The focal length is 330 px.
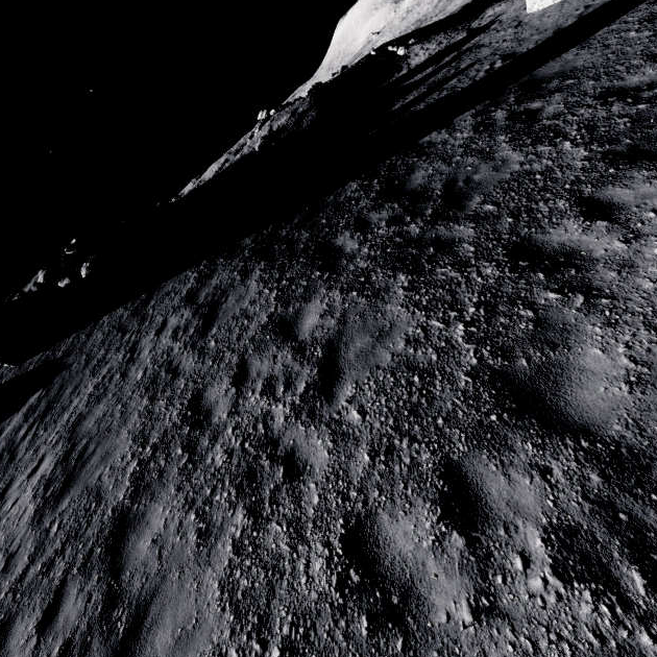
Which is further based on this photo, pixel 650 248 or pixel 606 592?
pixel 650 248

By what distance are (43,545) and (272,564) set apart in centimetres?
492

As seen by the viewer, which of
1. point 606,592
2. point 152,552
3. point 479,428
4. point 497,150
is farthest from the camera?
point 497,150

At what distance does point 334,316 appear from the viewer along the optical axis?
18.7ft

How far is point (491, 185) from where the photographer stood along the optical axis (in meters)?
5.94

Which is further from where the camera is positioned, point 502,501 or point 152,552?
point 152,552

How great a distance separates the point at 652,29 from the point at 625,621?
33.2 ft

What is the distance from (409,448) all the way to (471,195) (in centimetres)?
478

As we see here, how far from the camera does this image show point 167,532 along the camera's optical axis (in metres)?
4.54

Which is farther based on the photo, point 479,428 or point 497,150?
point 497,150

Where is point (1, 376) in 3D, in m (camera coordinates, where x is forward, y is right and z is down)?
(12.84, -12.61, 1.87)

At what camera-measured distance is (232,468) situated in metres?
4.69

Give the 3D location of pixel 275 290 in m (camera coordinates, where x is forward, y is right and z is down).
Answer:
(7.25, -1.14, -0.83)

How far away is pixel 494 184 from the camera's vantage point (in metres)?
5.92

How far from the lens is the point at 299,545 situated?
3.46 m

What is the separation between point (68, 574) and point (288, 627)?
4125mm

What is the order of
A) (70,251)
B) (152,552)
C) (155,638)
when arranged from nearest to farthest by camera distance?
(155,638), (152,552), (70,251)

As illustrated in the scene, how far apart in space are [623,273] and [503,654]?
369 cm

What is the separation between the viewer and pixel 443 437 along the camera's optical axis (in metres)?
3.42

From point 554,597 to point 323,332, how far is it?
13.4ft

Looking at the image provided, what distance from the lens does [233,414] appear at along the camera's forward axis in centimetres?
546

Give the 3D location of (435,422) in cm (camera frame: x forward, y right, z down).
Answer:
(356, 114, 101)

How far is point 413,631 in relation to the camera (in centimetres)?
256
